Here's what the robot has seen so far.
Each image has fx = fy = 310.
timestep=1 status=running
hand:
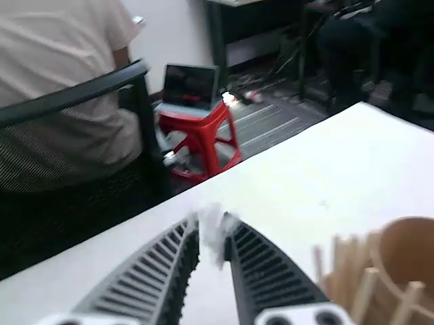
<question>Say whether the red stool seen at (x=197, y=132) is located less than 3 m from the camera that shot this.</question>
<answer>yes</answer>
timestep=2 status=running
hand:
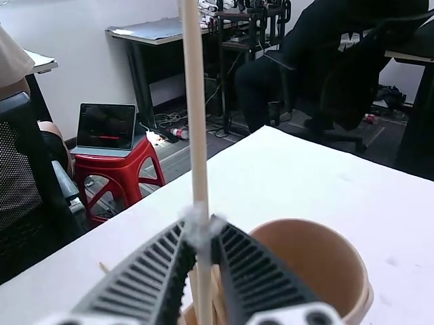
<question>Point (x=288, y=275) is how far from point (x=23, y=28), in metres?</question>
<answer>2.34 m</answer>
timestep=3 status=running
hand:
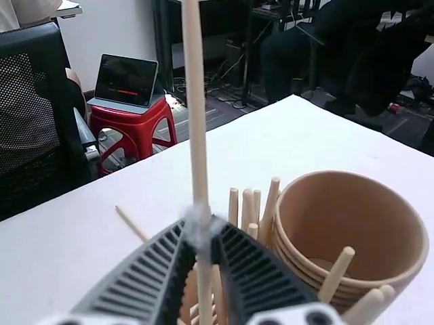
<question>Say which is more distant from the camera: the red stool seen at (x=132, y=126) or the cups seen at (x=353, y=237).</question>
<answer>the red stool</answer>
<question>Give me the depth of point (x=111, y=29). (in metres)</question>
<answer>2.18 m</answer>
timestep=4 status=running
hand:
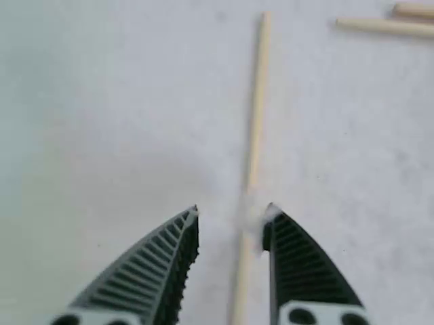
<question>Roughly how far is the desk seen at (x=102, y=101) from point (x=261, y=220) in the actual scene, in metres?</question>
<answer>0.12 m</answer>
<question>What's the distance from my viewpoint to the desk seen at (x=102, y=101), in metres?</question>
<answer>0.19 m</answer>
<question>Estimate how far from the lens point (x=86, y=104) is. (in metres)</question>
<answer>0.19 m</answer>
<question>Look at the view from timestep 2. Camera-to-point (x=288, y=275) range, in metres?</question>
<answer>0.09 m</answer>
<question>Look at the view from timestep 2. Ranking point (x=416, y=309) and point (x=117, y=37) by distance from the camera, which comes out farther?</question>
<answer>point (x=117, y=37)</answer>
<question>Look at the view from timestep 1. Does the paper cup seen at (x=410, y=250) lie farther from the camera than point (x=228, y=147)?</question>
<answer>no</answer>
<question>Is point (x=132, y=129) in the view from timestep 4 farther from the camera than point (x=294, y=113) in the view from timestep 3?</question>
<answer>no</answer>
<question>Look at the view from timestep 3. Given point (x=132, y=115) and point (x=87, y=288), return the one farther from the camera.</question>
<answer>point (x=132, y=115)</answer>
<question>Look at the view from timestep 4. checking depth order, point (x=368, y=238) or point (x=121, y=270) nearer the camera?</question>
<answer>point (x=121, y=270)</answer>
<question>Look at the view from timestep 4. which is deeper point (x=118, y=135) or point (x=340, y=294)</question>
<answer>point (x=118, y=135)</answer>
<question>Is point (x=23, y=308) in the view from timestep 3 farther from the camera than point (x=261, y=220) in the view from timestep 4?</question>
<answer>yes</answer>
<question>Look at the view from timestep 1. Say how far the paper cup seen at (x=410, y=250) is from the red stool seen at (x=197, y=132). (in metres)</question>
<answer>1.15 m</answer>
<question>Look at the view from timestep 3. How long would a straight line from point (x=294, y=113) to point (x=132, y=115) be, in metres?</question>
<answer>0.80 m</answer>
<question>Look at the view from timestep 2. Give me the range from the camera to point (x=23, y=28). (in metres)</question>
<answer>1.89 m</answer>
